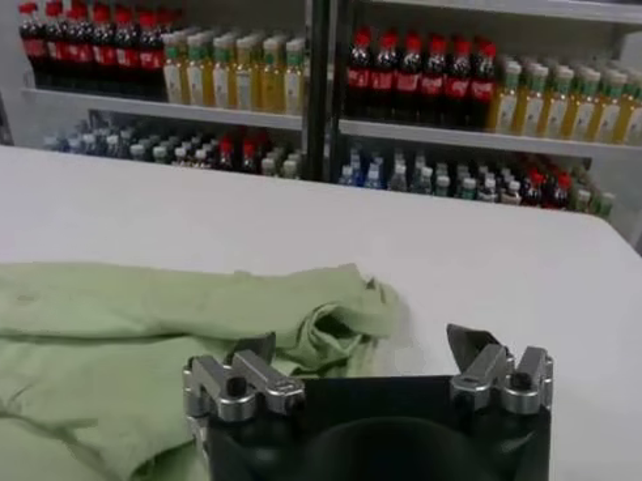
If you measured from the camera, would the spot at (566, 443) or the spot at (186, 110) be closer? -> spot at (566, 443)
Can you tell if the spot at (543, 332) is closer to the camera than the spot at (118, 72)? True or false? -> true
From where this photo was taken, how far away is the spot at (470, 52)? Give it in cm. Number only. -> 119.2
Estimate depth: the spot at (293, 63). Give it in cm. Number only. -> 126.0
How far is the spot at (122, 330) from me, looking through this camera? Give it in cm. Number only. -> 34.9
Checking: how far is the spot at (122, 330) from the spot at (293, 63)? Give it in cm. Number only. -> 108.3
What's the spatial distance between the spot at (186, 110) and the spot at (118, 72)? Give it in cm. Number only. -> 24.4
